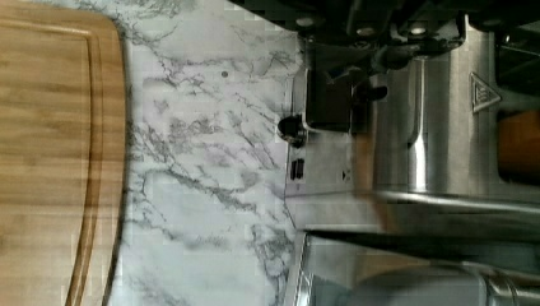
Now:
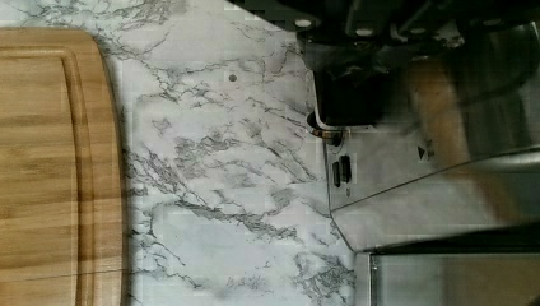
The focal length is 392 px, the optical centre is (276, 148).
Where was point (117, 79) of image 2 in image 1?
[129, 61]
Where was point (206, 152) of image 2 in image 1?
[195, 133]
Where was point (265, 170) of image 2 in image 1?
[239, 155]
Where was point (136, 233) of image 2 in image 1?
[131, 191]
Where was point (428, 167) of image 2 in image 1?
[346, 187]
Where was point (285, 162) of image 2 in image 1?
[257, 151]
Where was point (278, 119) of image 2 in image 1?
[256, 114]
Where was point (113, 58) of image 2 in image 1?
[128, 41]
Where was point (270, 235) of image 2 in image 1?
[235, 207]
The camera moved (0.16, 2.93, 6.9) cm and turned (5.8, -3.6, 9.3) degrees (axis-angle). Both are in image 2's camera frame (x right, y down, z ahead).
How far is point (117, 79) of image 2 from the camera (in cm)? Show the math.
Same point in image 1: (129, 61)
Lens distortion: small
With the camera's turn undone = (129, 61) rotated by (-5.8, 3.6, -9.3) degrees = (150, 125)
Disparity in y = 125 - 79 = 46 px
Pixels from centre = 125 - 148 = -23 px
Depth = (focal length * move down - pixels from centre * move ahead) / disparity = (392 * 2.93 - (-23) * 6.9) / 46 = (1148.56 - (-158.7)) / 46 = 1307.26 / 46 = 28.4 cm
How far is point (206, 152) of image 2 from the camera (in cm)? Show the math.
Same point in image 1: (195, 133)
Lens distortion: small
With the camera's turn undone = (195, 133) rotated by (-5.8, 3.6, -9.3) degrees = (222, 184)
Disparity in y = 184 - 152 = 32 px
Pixels from centre = 184 - 148 = 36 px
Depth = (focal length * move down - pixels from centre * move ahead) / disparity = (392 * 2.93 - 36 * 6.9) / 32 = (1148.56 - 248.4) / 32 = 900.16 / 32 = 28.1 cm
